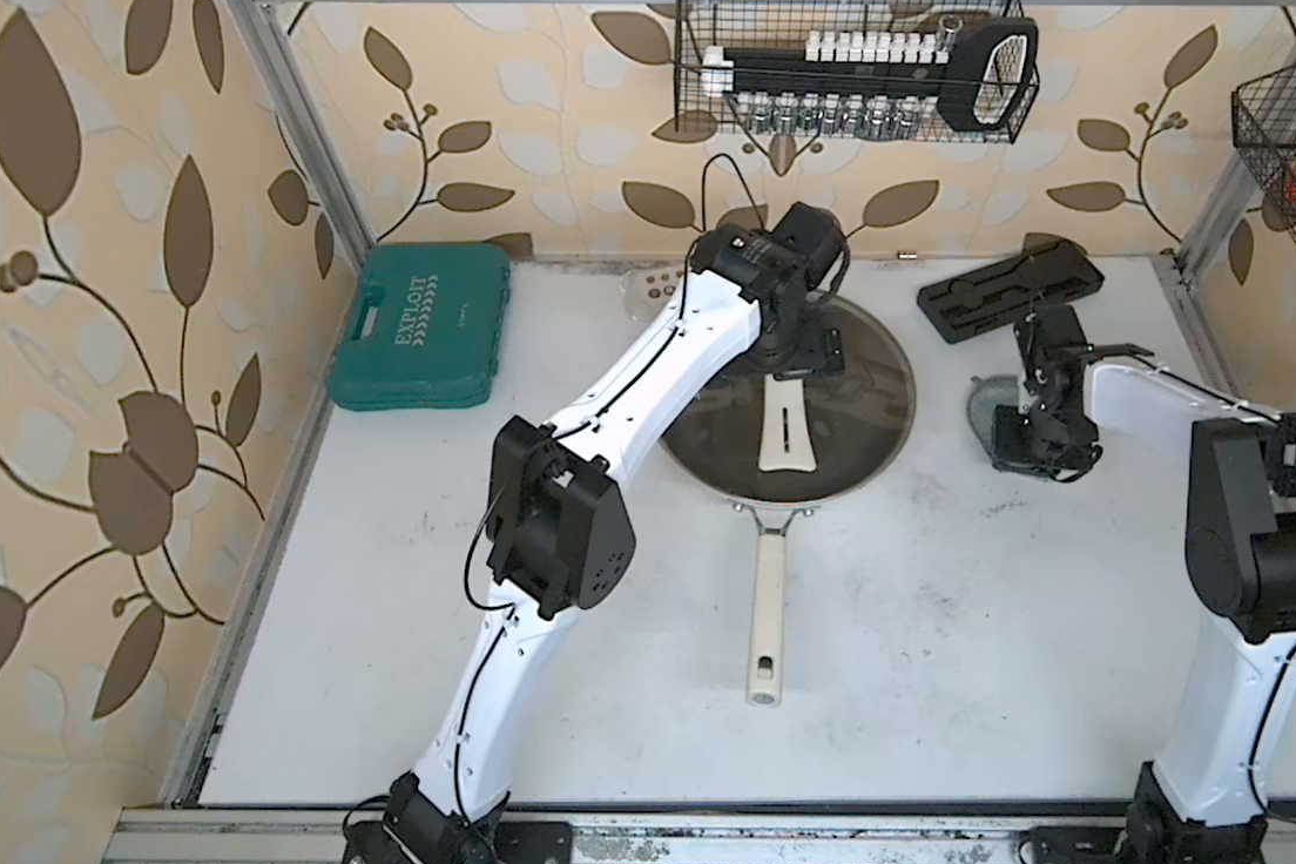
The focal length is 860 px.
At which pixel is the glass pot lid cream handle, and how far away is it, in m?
(773, 443), 0.871 m
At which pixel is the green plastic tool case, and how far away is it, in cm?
(431, 321), 109.2 cm
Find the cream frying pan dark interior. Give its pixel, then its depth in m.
(774, 498), 0.876 m
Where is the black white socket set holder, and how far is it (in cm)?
(839, 85), 87.2 cm
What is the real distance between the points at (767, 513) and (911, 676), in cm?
21.5
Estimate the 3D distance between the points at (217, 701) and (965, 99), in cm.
98.9
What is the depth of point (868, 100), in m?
0.878
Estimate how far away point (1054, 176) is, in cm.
114.6
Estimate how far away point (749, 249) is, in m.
0.668
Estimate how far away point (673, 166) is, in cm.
113.5
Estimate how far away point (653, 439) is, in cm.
61.0
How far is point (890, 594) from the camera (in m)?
0.914
